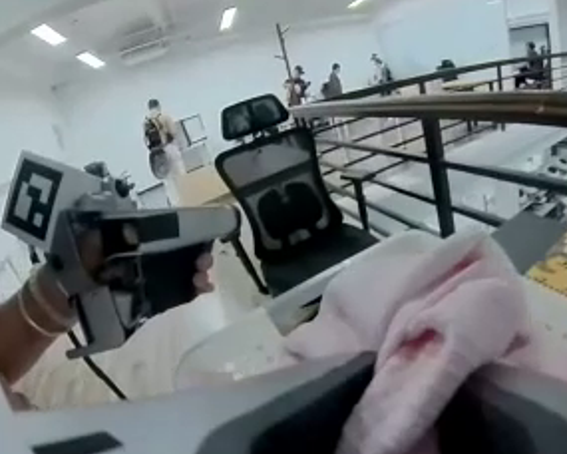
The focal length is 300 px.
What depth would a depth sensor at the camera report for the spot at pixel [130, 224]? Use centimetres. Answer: about 24 cm
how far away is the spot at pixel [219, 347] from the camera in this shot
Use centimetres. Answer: about 27 cm
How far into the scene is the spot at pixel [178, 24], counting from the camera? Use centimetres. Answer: about 585 cm
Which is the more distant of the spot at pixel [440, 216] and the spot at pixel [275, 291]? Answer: the spot at pixel [275, 291]
